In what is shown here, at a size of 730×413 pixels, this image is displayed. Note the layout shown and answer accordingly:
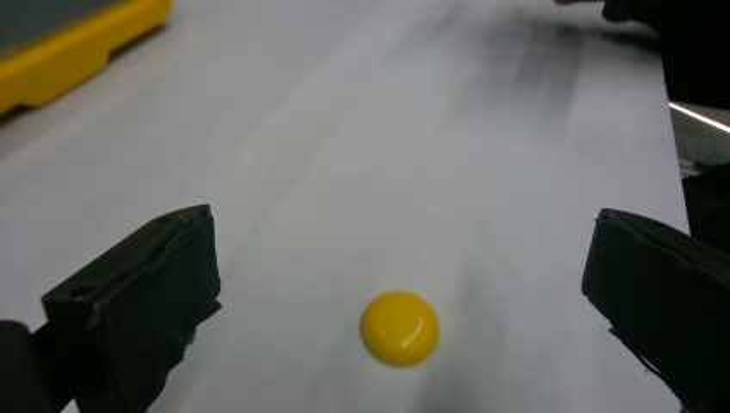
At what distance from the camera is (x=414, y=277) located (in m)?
0.16

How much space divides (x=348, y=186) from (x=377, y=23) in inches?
7.29

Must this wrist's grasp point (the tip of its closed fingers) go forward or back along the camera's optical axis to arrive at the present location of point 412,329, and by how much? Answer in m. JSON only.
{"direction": "forward", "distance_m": 0.025}

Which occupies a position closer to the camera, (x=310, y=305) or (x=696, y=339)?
(x=696, y=339)

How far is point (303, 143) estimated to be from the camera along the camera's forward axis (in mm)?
212

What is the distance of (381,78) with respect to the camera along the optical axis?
0.26 m

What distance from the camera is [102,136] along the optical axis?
20.9 cm

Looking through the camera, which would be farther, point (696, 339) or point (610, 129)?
point (610, 129)

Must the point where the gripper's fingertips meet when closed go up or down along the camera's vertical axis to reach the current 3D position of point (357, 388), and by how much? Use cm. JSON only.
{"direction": "down", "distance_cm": 5.6}

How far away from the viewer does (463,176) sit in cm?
19.9

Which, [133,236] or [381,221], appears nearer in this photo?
[133,236]

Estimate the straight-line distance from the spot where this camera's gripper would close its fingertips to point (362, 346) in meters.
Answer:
0.05

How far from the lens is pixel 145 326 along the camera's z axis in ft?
0.21

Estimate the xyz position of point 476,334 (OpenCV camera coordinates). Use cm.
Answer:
(4.3, 5.0, 14.5)

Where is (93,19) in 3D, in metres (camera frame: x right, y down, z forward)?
(-0.177, -0.122, 0.241)

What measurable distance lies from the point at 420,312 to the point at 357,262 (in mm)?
36

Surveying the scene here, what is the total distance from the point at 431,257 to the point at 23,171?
0.688 ft

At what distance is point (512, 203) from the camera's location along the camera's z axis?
18.8 cm

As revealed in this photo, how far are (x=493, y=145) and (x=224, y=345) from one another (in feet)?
0.56

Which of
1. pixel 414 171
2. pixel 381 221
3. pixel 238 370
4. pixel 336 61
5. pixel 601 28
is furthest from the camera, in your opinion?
pixel 601 28

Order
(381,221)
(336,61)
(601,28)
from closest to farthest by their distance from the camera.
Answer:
1. (381,221)
2. (336,61)
3. (601,28)

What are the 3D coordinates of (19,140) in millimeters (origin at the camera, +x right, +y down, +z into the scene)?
(-190, -37, 204)

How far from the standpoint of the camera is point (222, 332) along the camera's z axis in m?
0.14

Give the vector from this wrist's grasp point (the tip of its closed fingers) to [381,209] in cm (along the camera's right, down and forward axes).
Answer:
(-0.2, -0.6, 7.0)

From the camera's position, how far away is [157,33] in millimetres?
285

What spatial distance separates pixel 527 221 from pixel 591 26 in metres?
0.23

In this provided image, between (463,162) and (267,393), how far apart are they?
0.15 m
